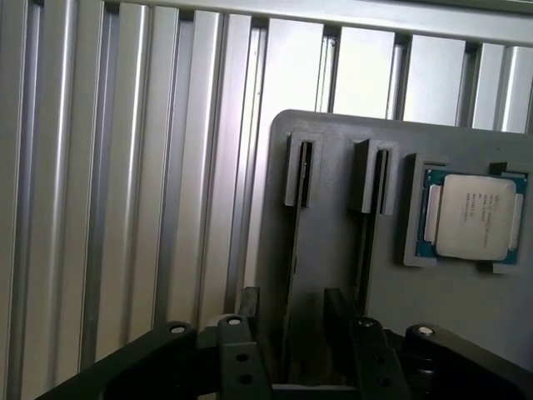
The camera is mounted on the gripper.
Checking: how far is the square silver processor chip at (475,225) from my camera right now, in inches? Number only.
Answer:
6.4
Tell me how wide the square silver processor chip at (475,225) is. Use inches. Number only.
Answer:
1.5
